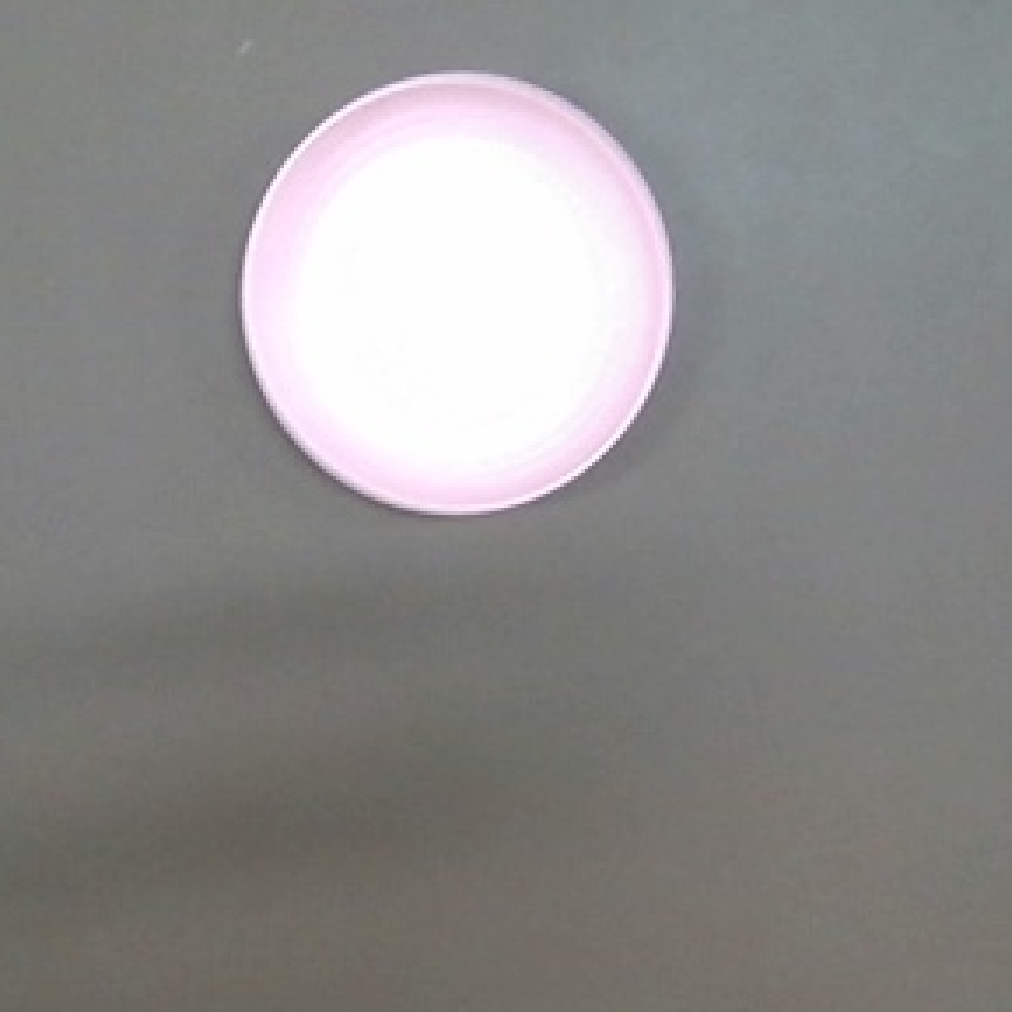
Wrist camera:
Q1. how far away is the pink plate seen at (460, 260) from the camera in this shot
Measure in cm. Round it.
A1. 63

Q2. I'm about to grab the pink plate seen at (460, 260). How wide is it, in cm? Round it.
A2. 20

